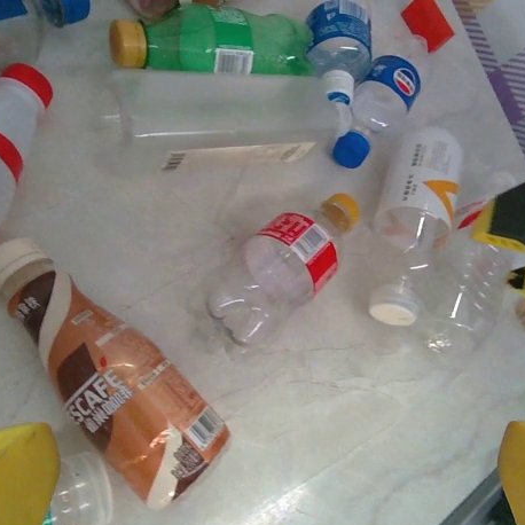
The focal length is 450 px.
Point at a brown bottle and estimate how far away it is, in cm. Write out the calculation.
Pixel: (122, 391)
Endpoints: (59, 396), (133, 328)
Size in the image = √((133 - 59)² + (396 - 328)²) = 100 px
Actual size ≈ 5.0 cm
Distance = focal length × actual size / size in the image = 450 × 5.0 / 100 = 22.5 cm
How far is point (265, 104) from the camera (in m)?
0.331
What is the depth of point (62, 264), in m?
0.281
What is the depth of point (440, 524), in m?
0.370
